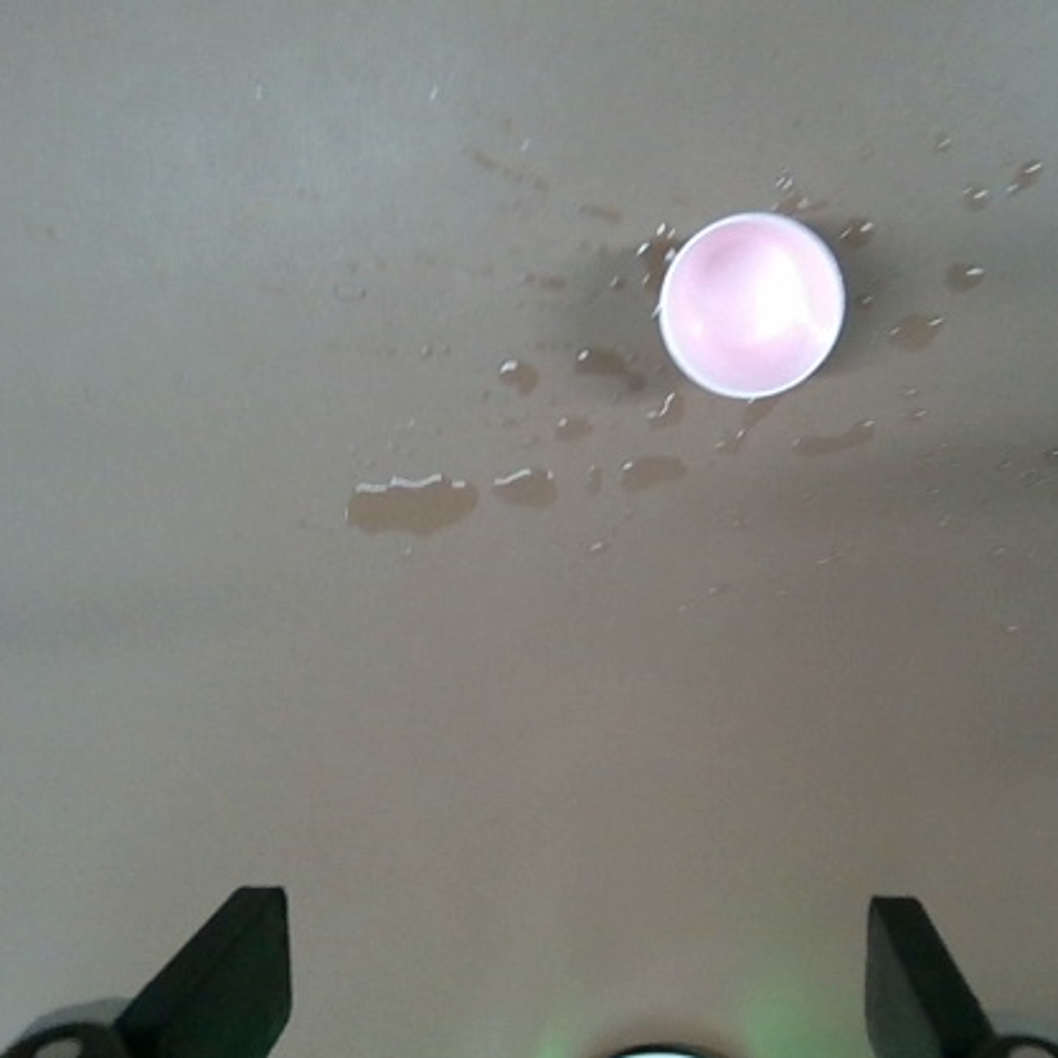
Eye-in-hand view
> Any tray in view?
no
> Where in the image can you see the pink cup? If it isn't there, say 'absent'.
(752,303)
